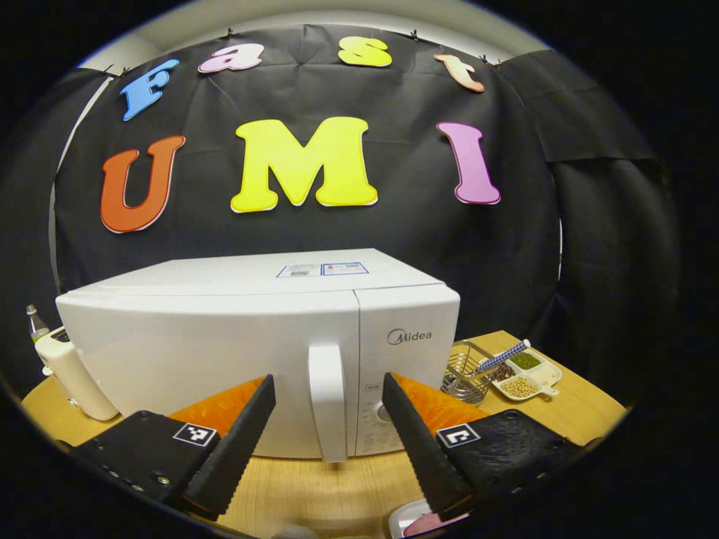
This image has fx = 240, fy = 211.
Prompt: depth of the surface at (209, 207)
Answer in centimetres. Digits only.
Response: 46.0

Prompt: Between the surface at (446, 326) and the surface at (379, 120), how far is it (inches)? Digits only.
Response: 25.0

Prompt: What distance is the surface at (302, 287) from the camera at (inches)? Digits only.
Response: 6.4

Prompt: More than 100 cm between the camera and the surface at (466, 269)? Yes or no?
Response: No

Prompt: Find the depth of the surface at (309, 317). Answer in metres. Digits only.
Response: 0.134

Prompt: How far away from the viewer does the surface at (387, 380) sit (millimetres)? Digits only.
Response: 139

